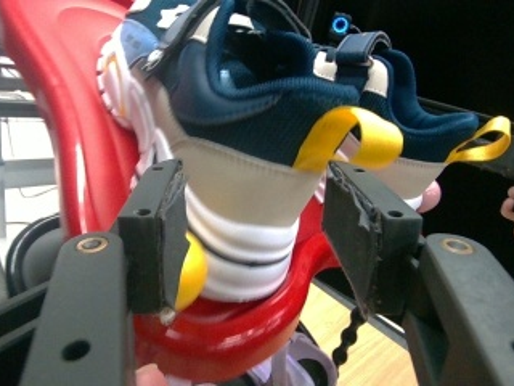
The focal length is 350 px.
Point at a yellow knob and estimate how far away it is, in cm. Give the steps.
Location: (193, 269)
Opposite edges: (188, 306), (198, 240)
Size in the image = √((198 - 188)² + (306 - 240)²) = 67 px
Physical size ≈ 2.7 cm
Depth = focal length × physical size / size in the image = 350 × 2.7 / 67 = 14.1 cm
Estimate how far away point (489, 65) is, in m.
1.088
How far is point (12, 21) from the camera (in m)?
0.206
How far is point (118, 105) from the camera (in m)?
0.201
